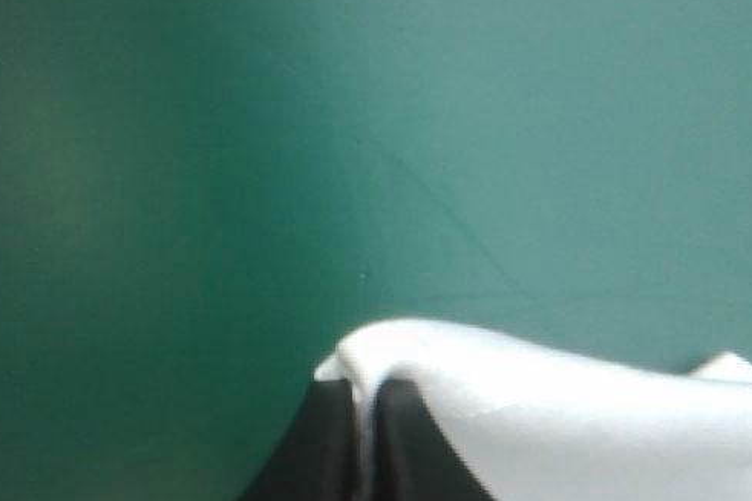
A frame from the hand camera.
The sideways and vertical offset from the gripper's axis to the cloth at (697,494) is 9 cm right and 7 cm down.
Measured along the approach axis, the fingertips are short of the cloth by 7 cm.
